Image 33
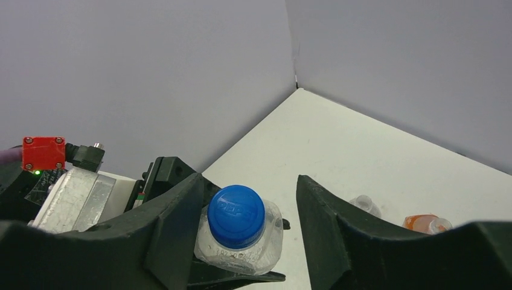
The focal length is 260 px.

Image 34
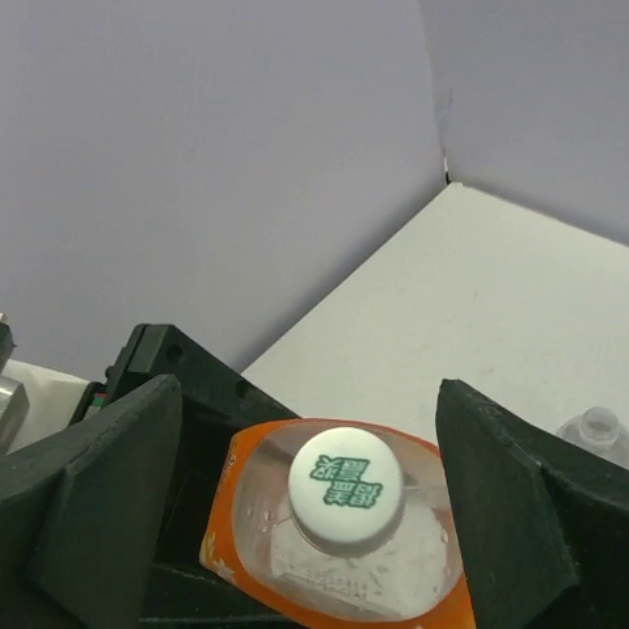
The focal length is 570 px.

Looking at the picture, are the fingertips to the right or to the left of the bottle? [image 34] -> Left.
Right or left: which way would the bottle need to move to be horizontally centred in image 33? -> Left.
